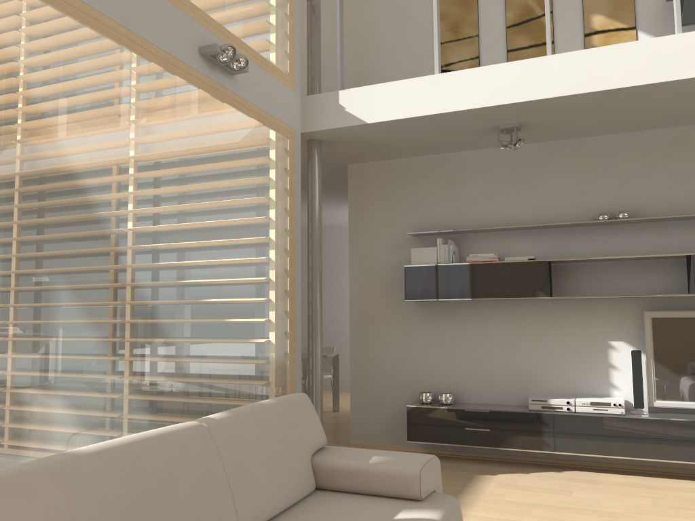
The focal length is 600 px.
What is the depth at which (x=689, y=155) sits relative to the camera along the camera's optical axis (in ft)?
15.5

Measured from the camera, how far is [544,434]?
470 centimetres

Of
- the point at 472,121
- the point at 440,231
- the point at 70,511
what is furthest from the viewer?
the point at 440,231

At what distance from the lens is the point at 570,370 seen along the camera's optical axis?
16.2 ft

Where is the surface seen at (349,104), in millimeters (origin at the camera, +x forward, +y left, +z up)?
(4704, -19, 1217)

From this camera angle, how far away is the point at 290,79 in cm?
473

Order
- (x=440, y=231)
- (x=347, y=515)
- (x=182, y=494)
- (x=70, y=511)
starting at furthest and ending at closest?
(x=440, y=231) → (x=347, y=515) → (x=182, y=494) → (x=70, y=511)

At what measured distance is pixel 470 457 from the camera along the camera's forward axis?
5.17 meters

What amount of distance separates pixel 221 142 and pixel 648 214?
11.1ft

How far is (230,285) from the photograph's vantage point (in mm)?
3837

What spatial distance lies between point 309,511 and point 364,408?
10.4 feet

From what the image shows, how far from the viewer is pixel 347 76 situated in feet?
19.6

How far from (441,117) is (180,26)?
198cm

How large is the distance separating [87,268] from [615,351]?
399 centimetres

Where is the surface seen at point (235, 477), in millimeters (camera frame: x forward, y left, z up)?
(2223, 415, -803)

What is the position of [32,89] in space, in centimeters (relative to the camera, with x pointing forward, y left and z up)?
(254, 133, 72)

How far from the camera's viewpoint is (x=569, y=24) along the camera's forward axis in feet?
17.0

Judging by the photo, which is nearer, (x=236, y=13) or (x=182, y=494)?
(x=182, y=494)

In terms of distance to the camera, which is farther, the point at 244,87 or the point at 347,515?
the point at 244,87

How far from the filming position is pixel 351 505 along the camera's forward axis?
255 cm

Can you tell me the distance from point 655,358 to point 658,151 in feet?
5.39

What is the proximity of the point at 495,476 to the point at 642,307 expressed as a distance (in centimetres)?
177

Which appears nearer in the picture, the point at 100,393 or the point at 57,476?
the point at 57,476
